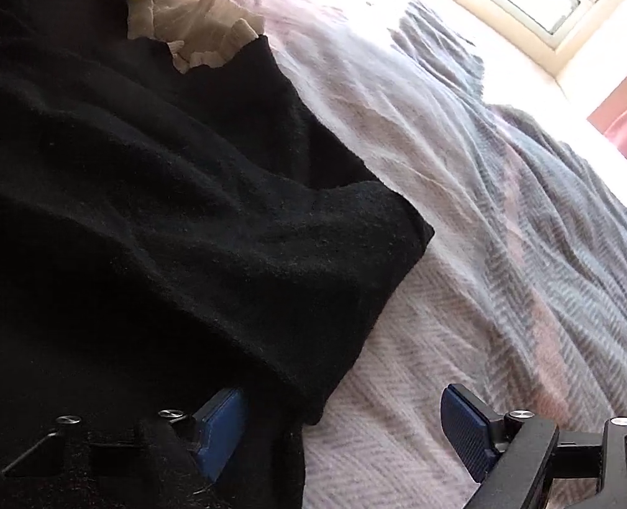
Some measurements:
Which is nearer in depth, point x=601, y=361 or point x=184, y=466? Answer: point x=184, y=466
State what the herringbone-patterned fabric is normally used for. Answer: Covering a bed for warmth
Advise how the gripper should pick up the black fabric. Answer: Pinch a fold gently and lift slowly
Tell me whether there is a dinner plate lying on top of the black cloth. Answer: No, there is no dinner plate on the black cloth.
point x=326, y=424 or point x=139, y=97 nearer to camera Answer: point x=326, y=424
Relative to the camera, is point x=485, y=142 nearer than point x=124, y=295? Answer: no
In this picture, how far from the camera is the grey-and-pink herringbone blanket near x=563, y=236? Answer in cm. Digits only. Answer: 35.3
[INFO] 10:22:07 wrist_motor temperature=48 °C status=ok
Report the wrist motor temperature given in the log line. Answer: The wrist motor temperature is 48 °C.
